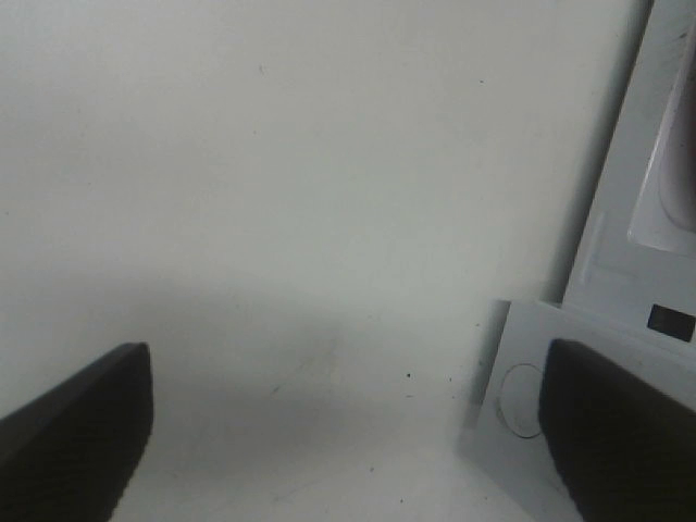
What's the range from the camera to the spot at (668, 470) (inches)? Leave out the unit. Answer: 3.1
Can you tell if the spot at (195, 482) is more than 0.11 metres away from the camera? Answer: yes
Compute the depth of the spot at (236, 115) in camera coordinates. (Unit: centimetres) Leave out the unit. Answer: 24.5
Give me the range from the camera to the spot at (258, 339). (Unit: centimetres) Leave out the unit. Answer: 26.5
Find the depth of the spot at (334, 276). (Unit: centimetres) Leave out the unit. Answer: 27.4
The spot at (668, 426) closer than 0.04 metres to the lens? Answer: no
